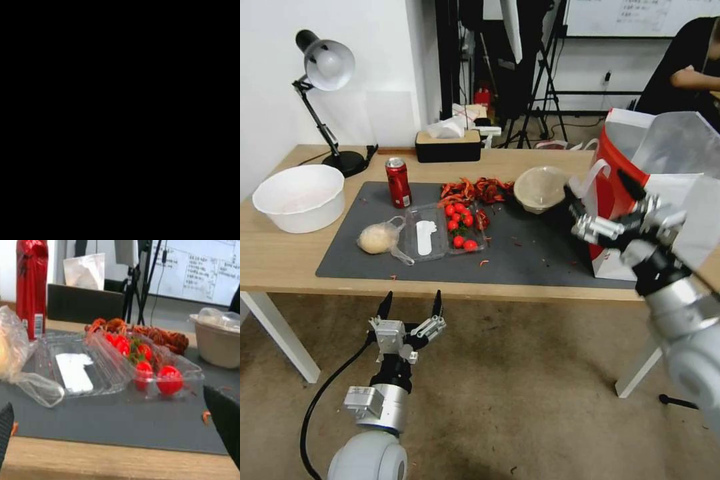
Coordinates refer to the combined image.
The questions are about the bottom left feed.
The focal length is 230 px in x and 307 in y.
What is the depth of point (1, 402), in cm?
23.9
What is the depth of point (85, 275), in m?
0.673
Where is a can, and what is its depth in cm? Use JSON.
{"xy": [31, 286], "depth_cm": 41.0}
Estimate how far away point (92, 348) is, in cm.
41.0
